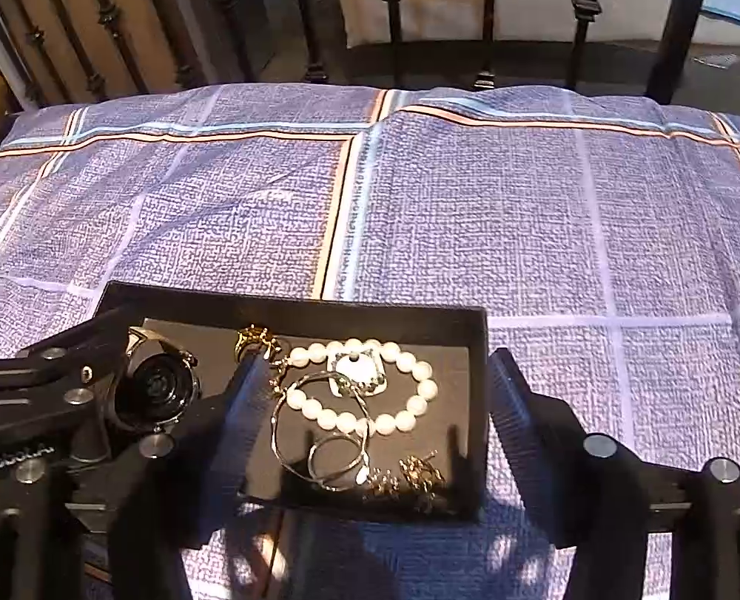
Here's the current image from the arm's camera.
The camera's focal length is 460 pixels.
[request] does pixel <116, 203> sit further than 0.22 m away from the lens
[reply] Yes.
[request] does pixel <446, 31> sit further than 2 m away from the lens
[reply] No.
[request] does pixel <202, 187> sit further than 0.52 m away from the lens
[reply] No.
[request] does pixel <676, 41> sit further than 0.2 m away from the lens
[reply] Yes.
